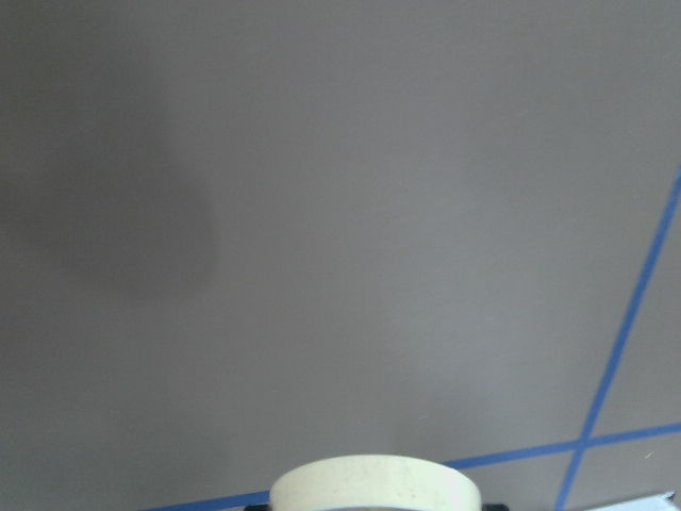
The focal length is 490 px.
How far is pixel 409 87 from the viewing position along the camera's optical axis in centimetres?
23.7

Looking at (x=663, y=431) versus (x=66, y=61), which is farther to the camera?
(x=663, y=431)

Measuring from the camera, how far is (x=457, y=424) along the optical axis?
1.124 ft

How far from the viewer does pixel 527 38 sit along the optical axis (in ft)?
0.80

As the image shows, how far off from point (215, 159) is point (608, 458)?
15.54 inches

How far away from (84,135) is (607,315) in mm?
330

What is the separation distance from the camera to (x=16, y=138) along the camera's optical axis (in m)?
0.20

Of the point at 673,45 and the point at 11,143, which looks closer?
the point at 11,143

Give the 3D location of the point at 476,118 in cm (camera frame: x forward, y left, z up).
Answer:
(25.3, -6.9, 7.1)

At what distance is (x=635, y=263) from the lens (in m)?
0.32

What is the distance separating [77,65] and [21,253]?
8.8 centimetres

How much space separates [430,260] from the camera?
0.922 ft

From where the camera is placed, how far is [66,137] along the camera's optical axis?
0.21m

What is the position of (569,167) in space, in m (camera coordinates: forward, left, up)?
(0.280, -0.130, 0.051)

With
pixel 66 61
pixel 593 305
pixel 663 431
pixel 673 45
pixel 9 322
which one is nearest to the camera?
pixel 66 61

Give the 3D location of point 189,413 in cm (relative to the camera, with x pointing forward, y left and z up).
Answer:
(28.2, 8.6, -8.9)

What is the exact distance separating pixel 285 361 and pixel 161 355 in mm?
68

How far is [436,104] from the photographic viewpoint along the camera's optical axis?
0.24 metres

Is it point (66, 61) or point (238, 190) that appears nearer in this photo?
point (66, 61)

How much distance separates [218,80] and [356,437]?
0.762 feet

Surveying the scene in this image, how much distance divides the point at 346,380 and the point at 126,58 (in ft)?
0.68

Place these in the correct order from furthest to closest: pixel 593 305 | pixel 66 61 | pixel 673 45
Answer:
pixel 593 305 > pixel 673 45 > pixel 66 61

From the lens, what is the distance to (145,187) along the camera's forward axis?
22.4cm
